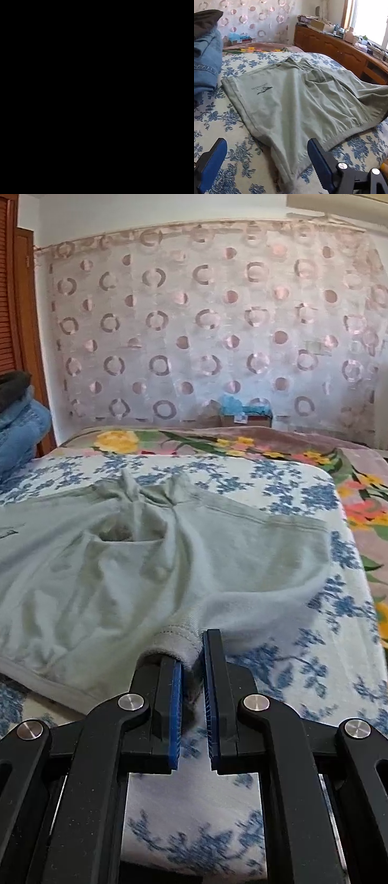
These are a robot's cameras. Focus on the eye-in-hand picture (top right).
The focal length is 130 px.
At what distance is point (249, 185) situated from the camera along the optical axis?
11.8 cm

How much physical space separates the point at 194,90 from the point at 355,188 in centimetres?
23.0

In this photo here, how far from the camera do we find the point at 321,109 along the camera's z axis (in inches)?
9.58

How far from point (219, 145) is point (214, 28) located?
0.319 metres

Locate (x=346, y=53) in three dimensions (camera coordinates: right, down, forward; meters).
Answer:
(0.703, -0.537, 1.422)

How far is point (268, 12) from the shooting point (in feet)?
5.728

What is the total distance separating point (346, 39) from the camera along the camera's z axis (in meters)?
1.596

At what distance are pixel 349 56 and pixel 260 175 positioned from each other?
1.584 m

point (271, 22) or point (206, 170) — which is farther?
point (271, 22)

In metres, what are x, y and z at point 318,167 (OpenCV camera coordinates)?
(0.023, 0.053, 0.086)

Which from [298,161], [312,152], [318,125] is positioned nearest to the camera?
[312,152]

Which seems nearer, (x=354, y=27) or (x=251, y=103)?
(x=251, y=103)

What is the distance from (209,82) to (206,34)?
14.6 centimetres

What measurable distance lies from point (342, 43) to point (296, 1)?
3.979 ft

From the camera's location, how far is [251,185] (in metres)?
0.118

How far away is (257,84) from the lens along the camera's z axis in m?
0.272

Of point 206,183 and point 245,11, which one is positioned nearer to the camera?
point 206,183

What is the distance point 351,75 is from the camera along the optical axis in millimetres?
448

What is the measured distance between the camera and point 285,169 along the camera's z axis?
0.127m

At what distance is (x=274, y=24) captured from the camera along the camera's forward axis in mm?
1912

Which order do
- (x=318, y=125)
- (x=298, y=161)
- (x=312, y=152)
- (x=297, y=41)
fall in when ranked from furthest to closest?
(x=297, y=41) > (x=318, y=125) > (x=298, y=161) > (x=312, y=152)

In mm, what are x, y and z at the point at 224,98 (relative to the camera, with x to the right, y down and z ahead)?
(-128, 2, 223)

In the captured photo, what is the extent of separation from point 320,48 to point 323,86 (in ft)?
5.475
